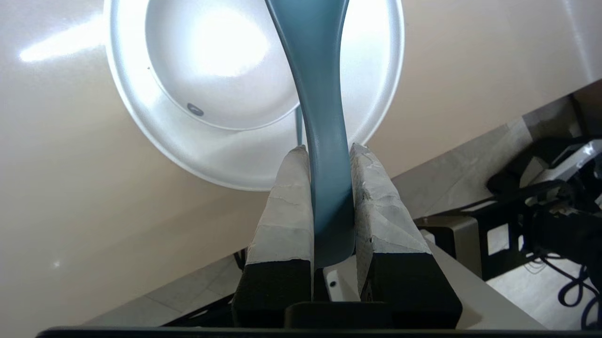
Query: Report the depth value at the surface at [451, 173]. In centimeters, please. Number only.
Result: 150.3
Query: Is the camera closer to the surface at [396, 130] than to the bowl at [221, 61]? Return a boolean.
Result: false
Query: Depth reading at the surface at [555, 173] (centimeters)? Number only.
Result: 139.3
